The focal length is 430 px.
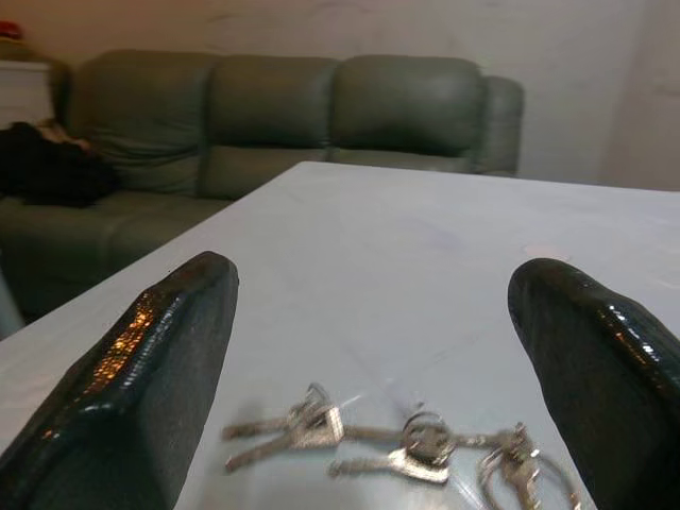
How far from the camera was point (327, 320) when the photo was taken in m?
0.32

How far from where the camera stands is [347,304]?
0.34 metres

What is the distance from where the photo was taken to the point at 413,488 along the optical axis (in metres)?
0.19

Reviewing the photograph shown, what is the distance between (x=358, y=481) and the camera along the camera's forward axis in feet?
0.62

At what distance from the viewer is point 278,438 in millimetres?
210

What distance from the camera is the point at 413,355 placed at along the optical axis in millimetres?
283

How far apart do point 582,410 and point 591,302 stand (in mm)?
19

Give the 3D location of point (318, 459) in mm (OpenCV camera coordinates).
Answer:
(-9, 98, 199)

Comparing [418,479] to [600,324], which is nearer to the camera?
[600,324]

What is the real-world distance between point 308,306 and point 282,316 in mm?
25

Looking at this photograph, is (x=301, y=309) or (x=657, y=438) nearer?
(x=657, y=438)

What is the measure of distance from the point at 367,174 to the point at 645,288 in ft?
1.68

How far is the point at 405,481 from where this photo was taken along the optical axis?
0.19 metres

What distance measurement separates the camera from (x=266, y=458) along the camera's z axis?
0.20 m

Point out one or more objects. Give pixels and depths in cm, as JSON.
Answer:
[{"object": "keys", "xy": [427, 444], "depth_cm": 21.0}]

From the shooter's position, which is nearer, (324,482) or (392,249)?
(324,482)

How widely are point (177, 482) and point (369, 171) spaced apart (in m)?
0.79

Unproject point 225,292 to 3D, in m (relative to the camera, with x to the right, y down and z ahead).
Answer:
(-0.024, 0.010, 0.092)
